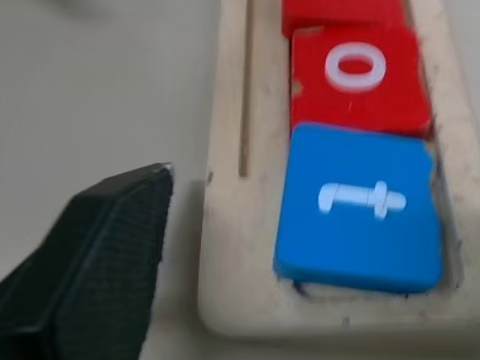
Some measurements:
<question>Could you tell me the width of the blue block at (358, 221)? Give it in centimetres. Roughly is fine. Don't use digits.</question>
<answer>Three centimetres</answer>
